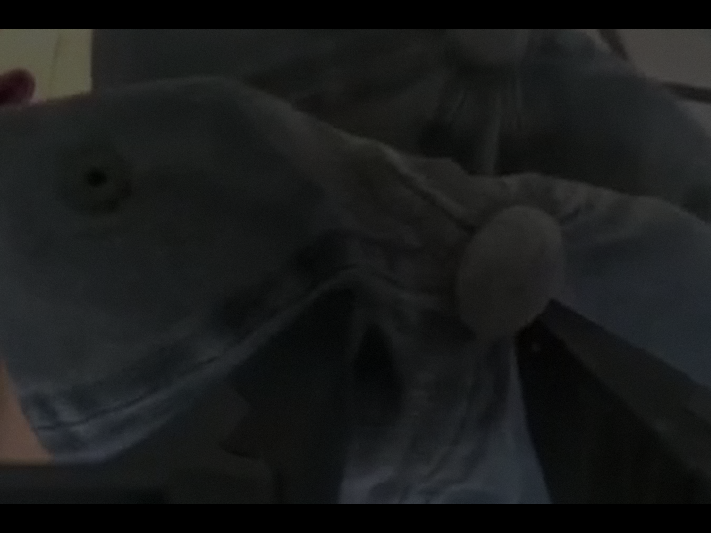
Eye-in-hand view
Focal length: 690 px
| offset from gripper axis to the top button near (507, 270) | right 1.0 centimetres, up 1.8 centimetres |
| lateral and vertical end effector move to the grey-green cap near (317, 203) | left 1.6 centimetres, up 2.4 centimetres |
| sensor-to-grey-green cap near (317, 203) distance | 9.7 centimetres |
